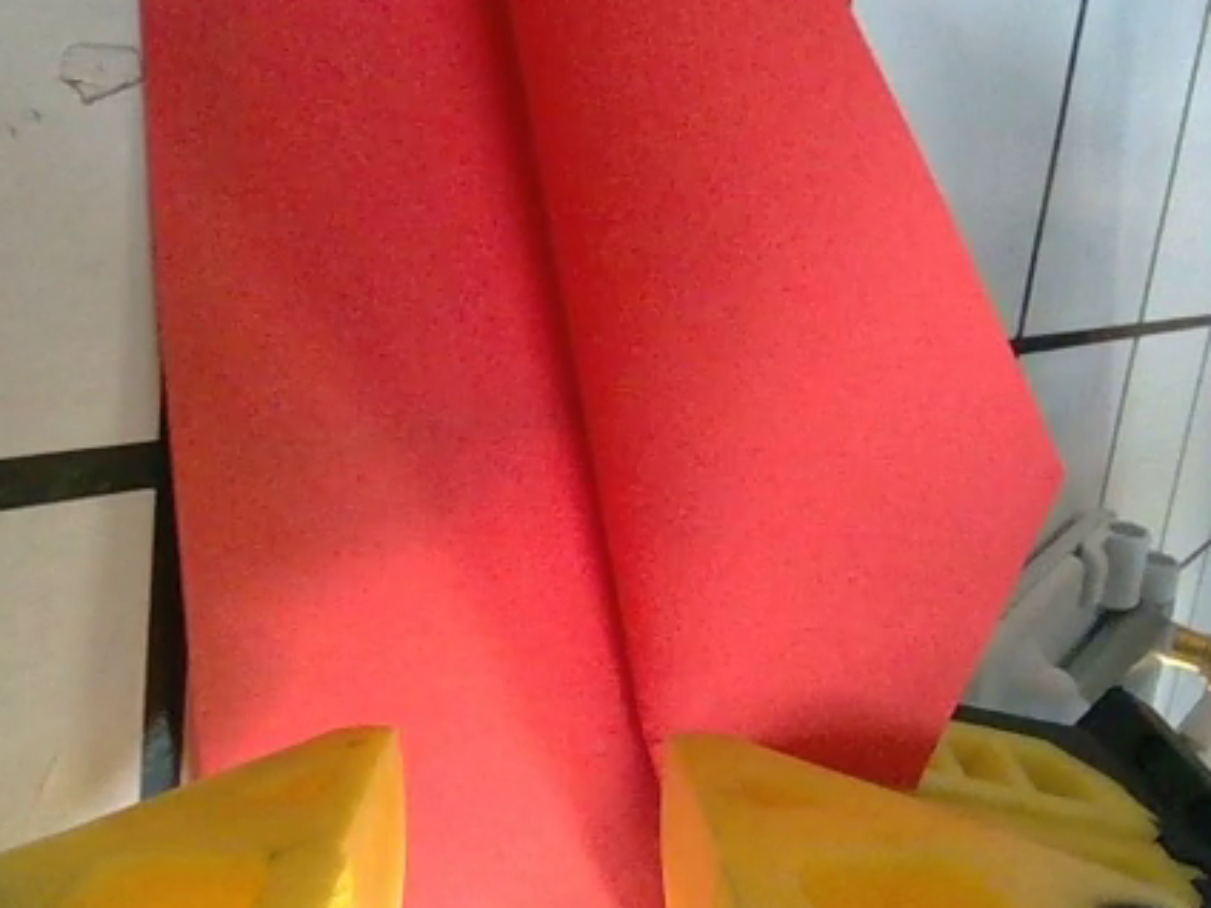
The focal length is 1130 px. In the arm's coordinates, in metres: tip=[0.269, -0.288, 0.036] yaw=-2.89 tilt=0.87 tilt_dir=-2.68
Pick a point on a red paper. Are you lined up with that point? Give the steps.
Red paper: at (823, 466)
Going straight down, the gripper lands at: (341, 683)
Gap right in the image ≈ 0.046 m
Gap up in the image ≈ 0.016 m
Image right, in the arm's axes = (cos(yaw), sin(yaw)) = (cos(-2.89), sin(-2.89)) = (-0.969, -0.249)
Image up, in the arm's axes = (-sin(yaw), cos(yaw)) = (0.249, -0.969)
Move = gap right × image right + gap up × image up = 0.046 × (-0.969, -0.249) + 0.016 × (0.249, -0.969) = (-0.041, -0.027) m
New position = tip + move = (0.269, -0.288) + (-0.041, -0.027) = (0.228, -0.315) m
Length of the move = √((-0.041)² + (-0.027)²) = 0.049 m
Lined up (within 0.02 m)? 0.049 ≥ 0.02, so no
